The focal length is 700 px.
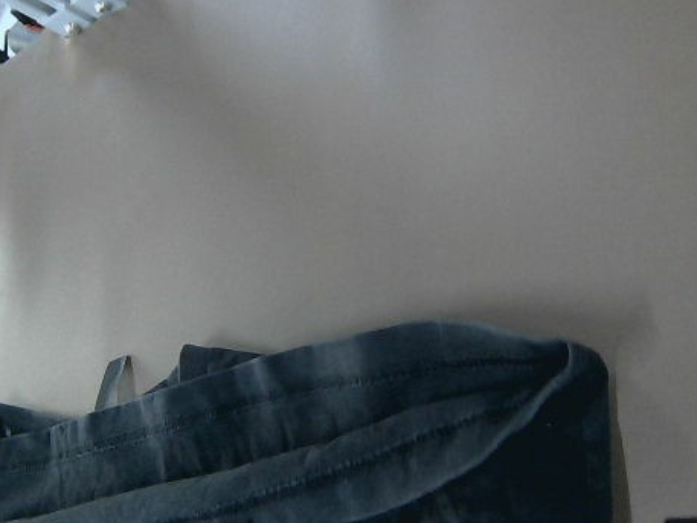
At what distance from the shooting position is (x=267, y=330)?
0.367 m

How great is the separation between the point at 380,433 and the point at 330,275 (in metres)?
0.096

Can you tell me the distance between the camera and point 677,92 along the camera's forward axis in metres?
0.274

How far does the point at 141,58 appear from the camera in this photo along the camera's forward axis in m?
0.501

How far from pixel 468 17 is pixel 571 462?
218 millimetres

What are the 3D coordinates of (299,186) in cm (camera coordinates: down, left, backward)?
(-4.0, 2.6, -38.2)

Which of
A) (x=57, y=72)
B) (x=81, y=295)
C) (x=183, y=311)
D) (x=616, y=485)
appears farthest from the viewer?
(x=57, y=72)

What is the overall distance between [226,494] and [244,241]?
0.459 ft

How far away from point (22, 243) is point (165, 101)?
0.159 m

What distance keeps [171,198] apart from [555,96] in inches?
9.58

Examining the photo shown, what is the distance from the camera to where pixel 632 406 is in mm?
249

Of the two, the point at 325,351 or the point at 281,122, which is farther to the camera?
the point at 281,122

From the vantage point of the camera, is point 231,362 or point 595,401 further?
point 231,362

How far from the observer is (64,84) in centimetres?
54.8

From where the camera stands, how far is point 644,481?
9.38 inches

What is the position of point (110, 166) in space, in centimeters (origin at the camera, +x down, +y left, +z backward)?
(-6.4, 16.0, -49.1)

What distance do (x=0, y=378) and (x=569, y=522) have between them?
16.12 inches

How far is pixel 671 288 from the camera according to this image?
0.833 feet

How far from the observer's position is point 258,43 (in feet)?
1.424

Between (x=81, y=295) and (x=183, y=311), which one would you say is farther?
(x=81, y=295)

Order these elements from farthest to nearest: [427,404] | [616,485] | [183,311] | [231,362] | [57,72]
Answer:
[57,72] → [183,311] → [231,362] → [427,404] → [616,485]

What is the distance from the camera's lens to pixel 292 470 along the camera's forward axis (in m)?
0.302

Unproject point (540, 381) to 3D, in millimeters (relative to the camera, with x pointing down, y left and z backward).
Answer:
(45, -71, -257)
